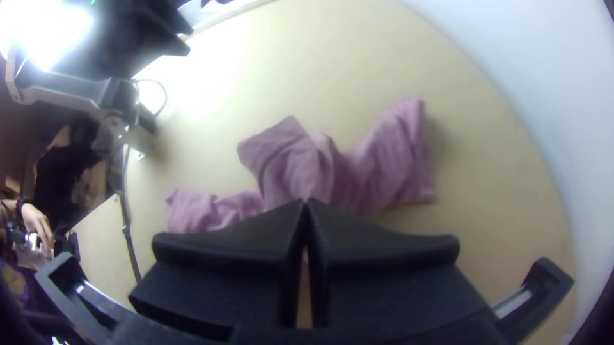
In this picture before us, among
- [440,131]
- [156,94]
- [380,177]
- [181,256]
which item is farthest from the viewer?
[156,94]

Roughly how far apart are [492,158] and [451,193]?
0.111m

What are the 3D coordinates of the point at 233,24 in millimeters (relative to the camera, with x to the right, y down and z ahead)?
(-190, -315, 481)

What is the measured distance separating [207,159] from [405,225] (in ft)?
0.991

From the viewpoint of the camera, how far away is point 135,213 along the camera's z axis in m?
0.295

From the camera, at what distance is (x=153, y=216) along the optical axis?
0.290 m

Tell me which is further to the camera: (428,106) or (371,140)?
(428,106)

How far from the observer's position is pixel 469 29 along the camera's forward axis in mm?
380

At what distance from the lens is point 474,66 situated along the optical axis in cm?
34.5

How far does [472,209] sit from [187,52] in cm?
41.1

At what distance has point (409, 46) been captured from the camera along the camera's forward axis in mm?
379

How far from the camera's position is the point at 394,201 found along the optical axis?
0.843ft

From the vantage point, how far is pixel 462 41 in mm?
422

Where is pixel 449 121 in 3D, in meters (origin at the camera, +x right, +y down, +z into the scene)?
(0.230, -0.041, 0.300)

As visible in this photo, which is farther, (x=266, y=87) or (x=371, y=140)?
(x=266, y=87)

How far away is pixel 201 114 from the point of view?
0.363 m

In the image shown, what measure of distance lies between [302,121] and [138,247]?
14.30 inches
